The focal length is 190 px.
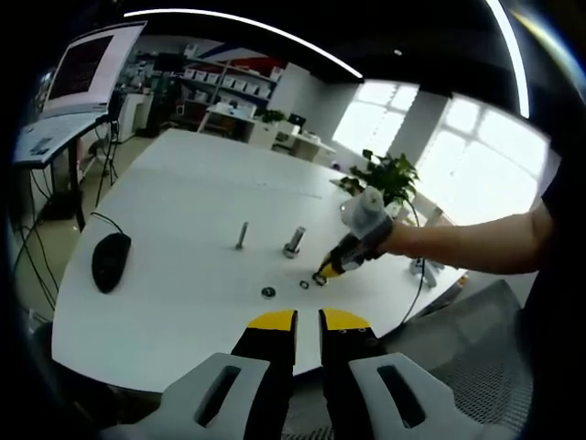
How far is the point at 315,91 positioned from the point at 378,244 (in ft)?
19.930

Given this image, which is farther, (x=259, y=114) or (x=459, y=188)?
(x=259, y=114)

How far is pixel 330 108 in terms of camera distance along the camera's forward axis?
4.503 metres

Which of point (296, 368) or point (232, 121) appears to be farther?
point (232, 121)

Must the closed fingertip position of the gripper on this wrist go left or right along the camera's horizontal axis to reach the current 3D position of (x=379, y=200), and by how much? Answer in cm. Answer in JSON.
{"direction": "right", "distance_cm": 11.5}

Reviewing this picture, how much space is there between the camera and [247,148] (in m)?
1.015

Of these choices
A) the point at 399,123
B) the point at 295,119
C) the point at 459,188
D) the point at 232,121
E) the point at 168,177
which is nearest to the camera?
the point at 168,177

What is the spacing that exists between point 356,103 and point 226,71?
3554 millimetres

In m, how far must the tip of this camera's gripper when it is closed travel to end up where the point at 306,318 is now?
0.200

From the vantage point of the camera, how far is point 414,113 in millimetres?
2430

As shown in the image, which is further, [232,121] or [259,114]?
[232,121]

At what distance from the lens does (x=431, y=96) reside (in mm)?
2120

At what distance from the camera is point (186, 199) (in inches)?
16.08

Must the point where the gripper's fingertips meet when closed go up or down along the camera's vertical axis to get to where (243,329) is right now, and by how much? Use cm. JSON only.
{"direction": "down", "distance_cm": 9.7}

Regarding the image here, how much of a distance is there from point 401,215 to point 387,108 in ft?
9.987

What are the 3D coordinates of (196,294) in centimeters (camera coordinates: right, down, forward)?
(-16.0, 10.4, 24.1)

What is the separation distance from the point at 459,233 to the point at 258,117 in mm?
3703

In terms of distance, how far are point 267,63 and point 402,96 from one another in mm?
3791

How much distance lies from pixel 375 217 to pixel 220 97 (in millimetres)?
5677

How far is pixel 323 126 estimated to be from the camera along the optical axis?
15.199 ft

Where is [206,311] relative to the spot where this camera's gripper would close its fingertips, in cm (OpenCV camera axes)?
(-13.5, 7.2, 10.3)

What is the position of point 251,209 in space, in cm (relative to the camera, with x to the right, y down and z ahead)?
(-14.1, -3.8, 50.0)

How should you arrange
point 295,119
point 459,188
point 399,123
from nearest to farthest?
point 459,188, point 399,123, point 295,119

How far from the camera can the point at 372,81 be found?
3.312 m

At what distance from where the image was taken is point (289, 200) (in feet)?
2.156

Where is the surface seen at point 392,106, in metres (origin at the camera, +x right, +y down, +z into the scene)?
(1.661, -2.213, 2.917)

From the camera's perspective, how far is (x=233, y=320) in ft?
0.781
